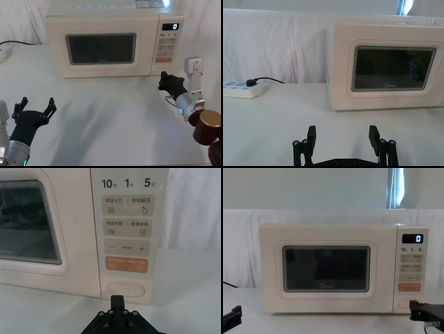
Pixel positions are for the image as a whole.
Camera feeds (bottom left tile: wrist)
The distance of the button seen at column 125, row 289 from pixel column 135, row 305 is about 4.7 cm.
From the lens, the button seen at column 125, row 289 is about 21.1 cm away.
Pixel column 135, row 305 has a depth from the camera of 23.5 cm.
Measured from the camera, the control panel seen at column 127, row 183 is 14.0 cm away.
